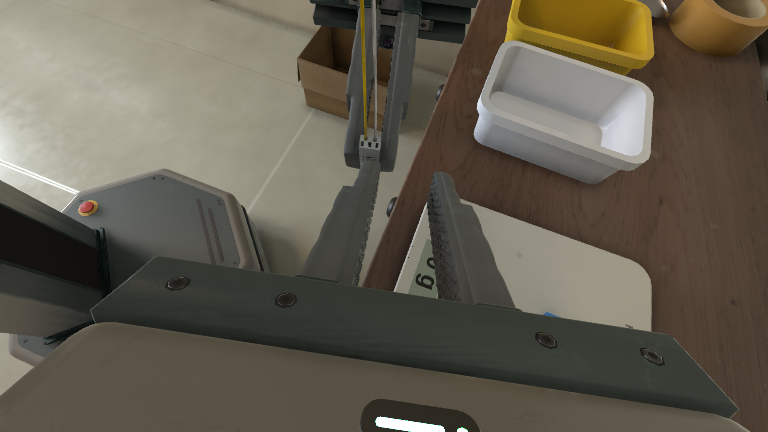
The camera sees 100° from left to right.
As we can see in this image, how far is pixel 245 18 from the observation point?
1.644 metres

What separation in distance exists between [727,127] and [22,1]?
2.661 m

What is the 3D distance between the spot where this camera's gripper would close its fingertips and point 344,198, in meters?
0.069

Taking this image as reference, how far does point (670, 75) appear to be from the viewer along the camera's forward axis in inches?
17.90

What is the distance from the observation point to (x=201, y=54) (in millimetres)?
1515

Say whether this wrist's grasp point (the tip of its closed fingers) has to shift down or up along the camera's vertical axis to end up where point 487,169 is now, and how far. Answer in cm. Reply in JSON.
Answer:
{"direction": "up", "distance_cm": 3.2}

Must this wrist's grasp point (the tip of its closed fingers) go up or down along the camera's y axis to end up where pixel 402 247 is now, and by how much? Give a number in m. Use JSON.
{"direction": "down", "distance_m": 0.051}

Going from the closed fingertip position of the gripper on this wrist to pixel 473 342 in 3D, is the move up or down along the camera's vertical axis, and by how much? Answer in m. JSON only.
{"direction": "down", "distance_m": 0.047}

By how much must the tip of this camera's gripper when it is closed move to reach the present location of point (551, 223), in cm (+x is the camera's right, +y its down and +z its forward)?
(16.2, 2.8, 13.4)

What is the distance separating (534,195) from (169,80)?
1.650 m

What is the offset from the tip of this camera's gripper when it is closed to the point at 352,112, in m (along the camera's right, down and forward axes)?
(-0.034, -0.051, 0.016)

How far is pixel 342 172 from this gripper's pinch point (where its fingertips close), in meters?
1.108

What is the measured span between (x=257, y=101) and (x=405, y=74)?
1.372 metres

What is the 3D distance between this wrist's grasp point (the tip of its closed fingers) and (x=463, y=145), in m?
0.197

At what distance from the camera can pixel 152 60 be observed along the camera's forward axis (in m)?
1.478

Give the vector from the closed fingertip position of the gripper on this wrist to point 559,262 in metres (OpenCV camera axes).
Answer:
(0.150, 0.063, 0.096)

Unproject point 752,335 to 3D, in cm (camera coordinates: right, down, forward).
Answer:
(34.3, 11.1, 30.4)

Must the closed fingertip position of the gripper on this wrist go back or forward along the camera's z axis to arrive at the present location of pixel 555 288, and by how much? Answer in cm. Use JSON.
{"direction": "forward", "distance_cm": 8.5}

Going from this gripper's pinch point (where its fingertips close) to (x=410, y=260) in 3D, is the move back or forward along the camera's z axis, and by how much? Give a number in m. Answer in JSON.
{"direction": "forward", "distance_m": 0.087}

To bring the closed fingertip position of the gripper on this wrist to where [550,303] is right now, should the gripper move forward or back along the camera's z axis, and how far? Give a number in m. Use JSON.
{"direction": "forward", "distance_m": 0.078}
